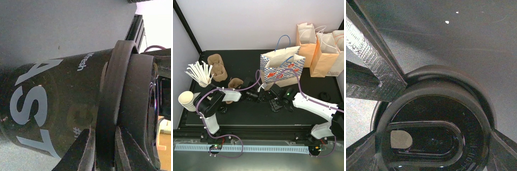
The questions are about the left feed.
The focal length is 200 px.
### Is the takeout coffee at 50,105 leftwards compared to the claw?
Yes.

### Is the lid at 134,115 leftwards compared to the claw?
No.

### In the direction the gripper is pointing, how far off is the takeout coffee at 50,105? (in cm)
Estimated 2.1 centimetres.

